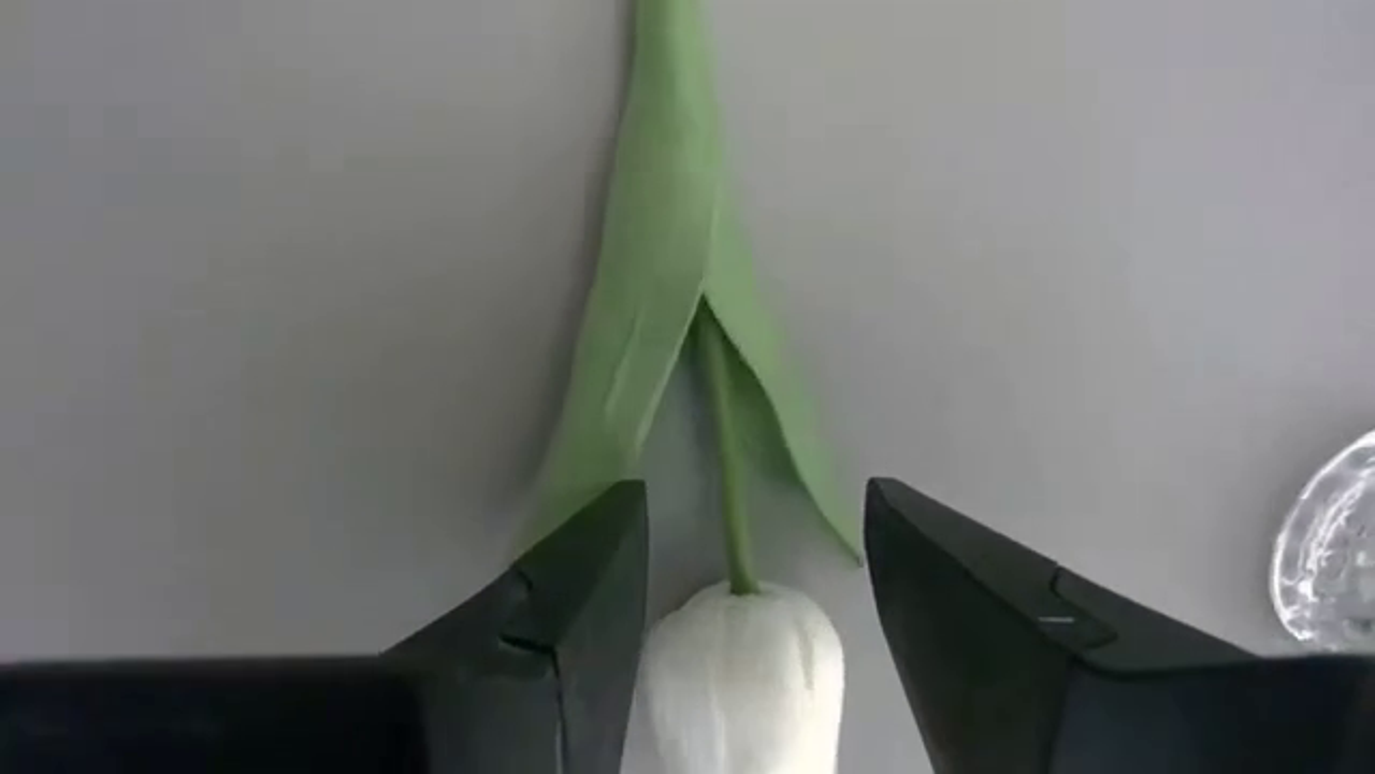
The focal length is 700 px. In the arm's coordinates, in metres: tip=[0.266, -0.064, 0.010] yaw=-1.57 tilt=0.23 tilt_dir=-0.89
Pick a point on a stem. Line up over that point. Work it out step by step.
Stem: pixel (714, 345)
Going straight down, the gripper lands at: (737, 480)
Error right in the image ≈ -0.004 m
Error up in the image ≈ 0.024 m
Image right, in the arm's axes = (cos(yaw), sin(yaw)) = (cos(-1.57), sin(-1.57)) = (0.001, -1.000)
Image up, in the arm's axes = (-sin(yaw), cos(yaw)) = (1.000, 0.001)
Move = error right · image right + error up · image up = -0.004 · (0.001, -1.000) + 0.024 · (1.000, 0.001) = (0.024, 0.004) m
Goal = tip + move = (0.266, -0.064) + (0.024, 0.004) = (0.290, -0.060) m
Length of the move = √(0.024² + 0.004²) = 0.024 m
Already lined up (within 0.02 m)? 0.024 ≥ 0.02, so no
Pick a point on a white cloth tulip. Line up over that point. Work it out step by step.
White cloth tulip: pixel (742, 663)
Going straight down, the gripper lands at: (737, 480)
Error right in the image ≈ -0.002 m
Error up in the image ≈ -0.027 m
Image right, in the arm's axes = (cos(yaw), sin(yaw)) = (cos(-1.57), sin(-1.57)) = (0.001, -1.000)
Image up, in the arm's axes = (-sin(yaw), cos(yaw)) = (1.000, 0.001)
Move = error right · image right + error up · image up = -0.002 · (0.001, -1.000) + (-0.027) · (1.000, 0.001) = (-0.027, 0.002) m
Goal = tip + move = (0.266, -0.064) + (-0.027, 0.002) = (0.239, -0.062) m
Length of the move = √((-0.027)² + 0.002²) = 0.027 m
Already lined up (within 0.02 m)? 0.027 ≥ 0.02, so no
